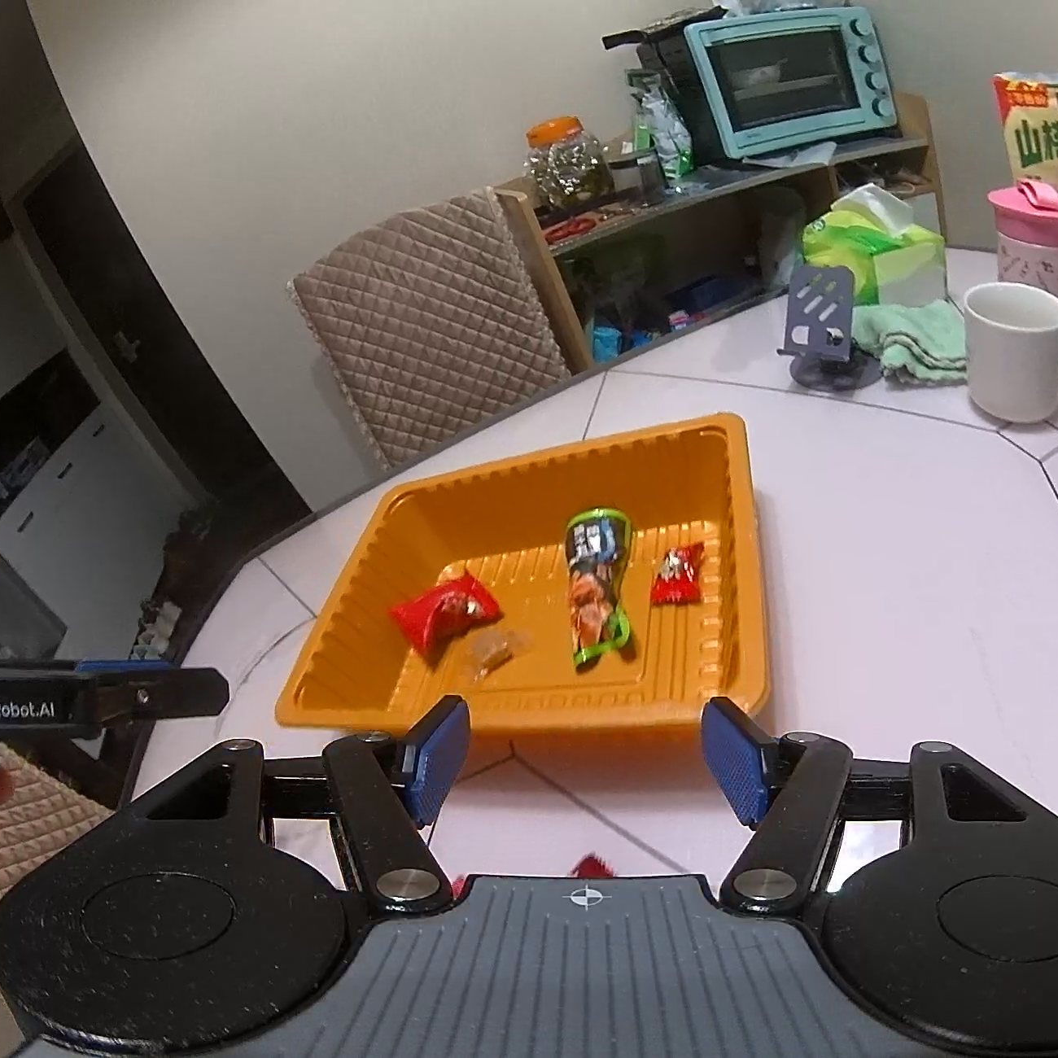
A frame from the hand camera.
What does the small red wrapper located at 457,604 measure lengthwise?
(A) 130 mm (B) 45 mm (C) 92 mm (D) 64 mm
(D) 64 mm
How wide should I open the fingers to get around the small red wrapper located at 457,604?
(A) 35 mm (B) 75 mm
(A) 35 mm
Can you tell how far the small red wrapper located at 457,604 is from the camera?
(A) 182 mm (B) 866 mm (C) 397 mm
(C) 397 mm
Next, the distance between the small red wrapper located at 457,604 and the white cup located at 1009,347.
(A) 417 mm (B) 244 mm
(A) 417 mm
